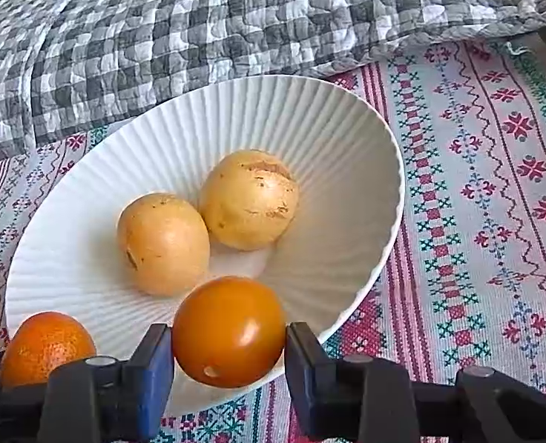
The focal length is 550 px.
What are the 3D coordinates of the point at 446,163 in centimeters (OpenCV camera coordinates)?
(9.1, -3.0, 27.7)

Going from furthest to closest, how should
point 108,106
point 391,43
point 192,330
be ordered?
point 108,106
point 391,43
point 192,330

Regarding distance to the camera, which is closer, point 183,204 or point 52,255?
point 183,204

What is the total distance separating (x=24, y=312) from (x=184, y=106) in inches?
6.27

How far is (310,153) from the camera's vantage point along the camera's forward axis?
28.8 centimetres

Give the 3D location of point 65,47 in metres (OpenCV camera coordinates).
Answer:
(-0.173, -0.148, 0.427)

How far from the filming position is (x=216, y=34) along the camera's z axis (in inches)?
14.75

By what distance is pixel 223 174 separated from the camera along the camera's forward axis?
0.26 metres

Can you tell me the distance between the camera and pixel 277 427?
0.22 metres

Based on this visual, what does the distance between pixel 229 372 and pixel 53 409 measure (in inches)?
2.40

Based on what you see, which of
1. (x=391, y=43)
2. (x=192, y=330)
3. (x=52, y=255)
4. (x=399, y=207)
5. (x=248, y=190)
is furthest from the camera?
(x=391, y=43)

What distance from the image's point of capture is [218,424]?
0.23 metres

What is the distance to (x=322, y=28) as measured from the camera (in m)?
0.34

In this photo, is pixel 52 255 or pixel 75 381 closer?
pixel 75 381

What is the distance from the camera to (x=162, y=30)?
392mm

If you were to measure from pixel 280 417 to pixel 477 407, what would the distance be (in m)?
0.15

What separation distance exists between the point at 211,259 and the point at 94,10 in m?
0.30

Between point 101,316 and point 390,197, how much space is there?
0.495 ft

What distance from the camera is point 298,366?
0.360ft

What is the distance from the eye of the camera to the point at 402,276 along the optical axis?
24.6 centimetres

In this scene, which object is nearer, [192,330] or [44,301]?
[192,330]

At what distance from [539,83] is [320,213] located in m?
0.16

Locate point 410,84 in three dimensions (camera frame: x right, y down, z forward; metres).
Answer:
(0.087, -0.085, 0.333)
